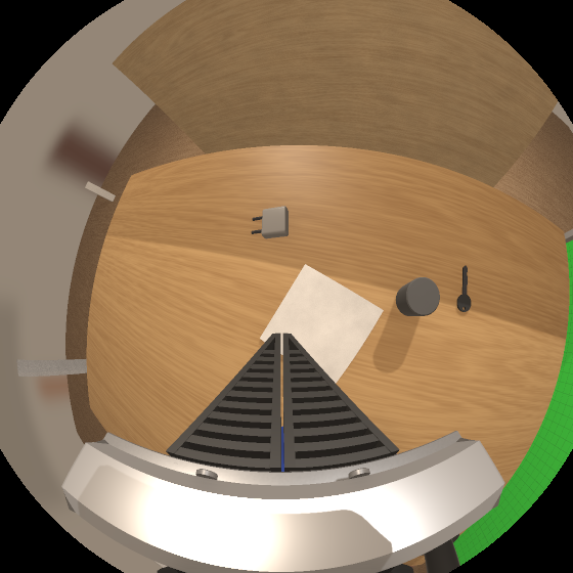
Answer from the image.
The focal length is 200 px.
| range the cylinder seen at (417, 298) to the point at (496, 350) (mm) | 157 |
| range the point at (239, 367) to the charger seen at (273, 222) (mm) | 182 |
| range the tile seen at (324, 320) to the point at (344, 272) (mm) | 57 |
